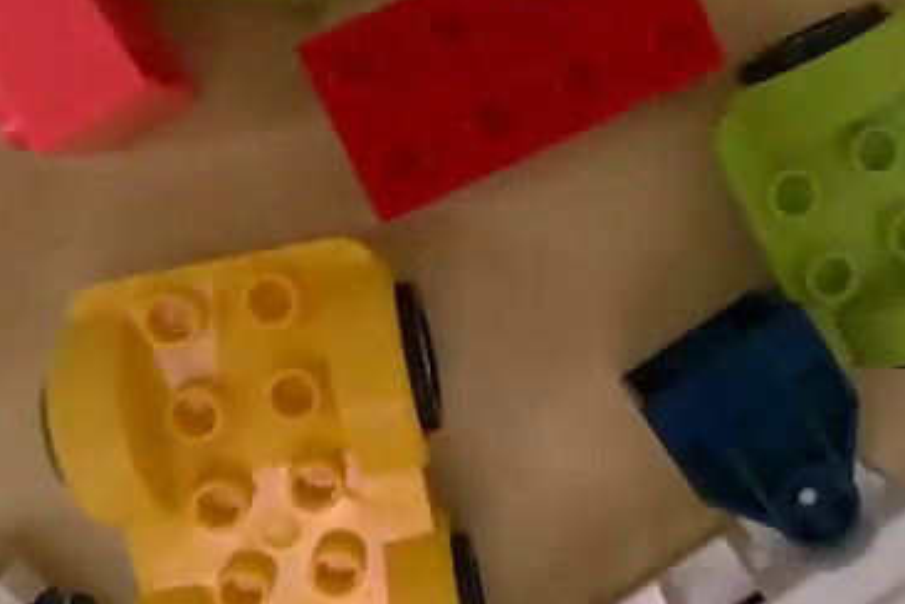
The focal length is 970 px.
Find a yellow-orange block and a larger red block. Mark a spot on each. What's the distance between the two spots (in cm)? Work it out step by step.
Yellow-orange block: pixel (228, 402), depth ≈ 16.5 cm
Larger red block: pixel (446, 85), depth ≈ 16.3 cm
Offset in the image plane ≈ 6.6 cm
Depth offset = 16.5 - 16.3 = 0.2 cm
Total distance = √(offset in the image plane² + depth offset²) = √(6.6² + 0.2²) = 6.6 cm
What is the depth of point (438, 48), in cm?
16.2
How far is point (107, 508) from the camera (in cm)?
15.9
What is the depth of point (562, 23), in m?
0.163
